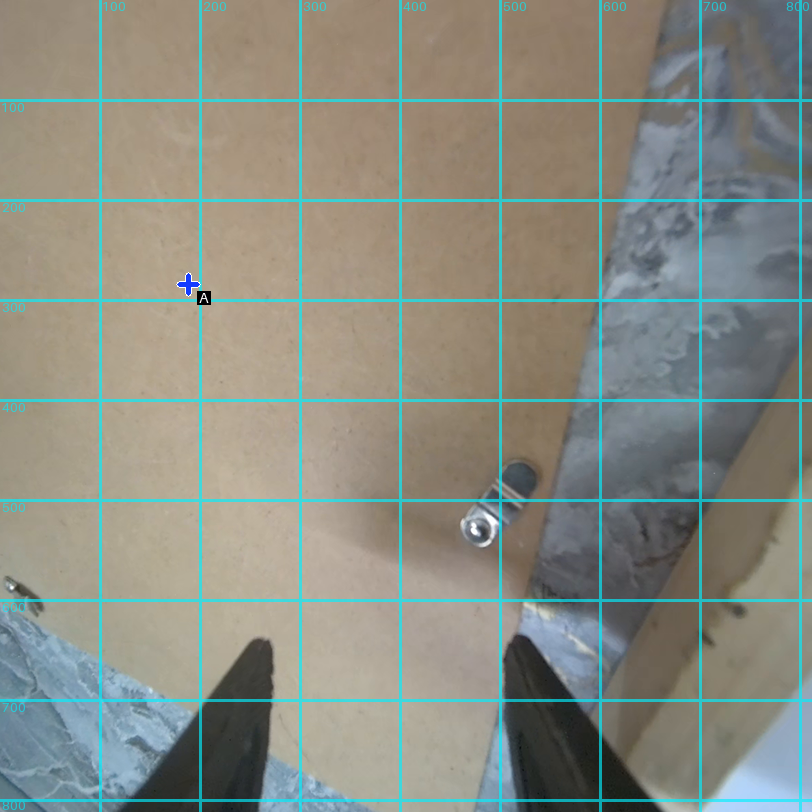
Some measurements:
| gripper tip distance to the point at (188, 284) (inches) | 3.8 |
